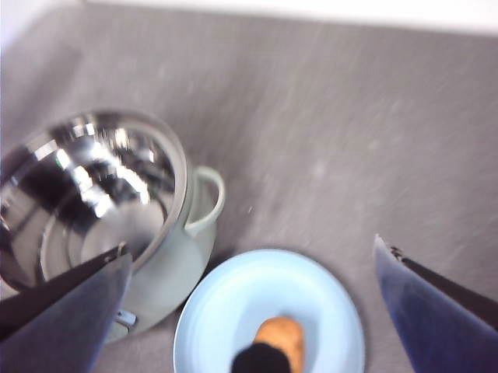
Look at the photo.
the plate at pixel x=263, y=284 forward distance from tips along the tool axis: 0.23 meters
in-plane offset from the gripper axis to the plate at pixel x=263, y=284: Right: 0.01 meters, down: 0.19 meters
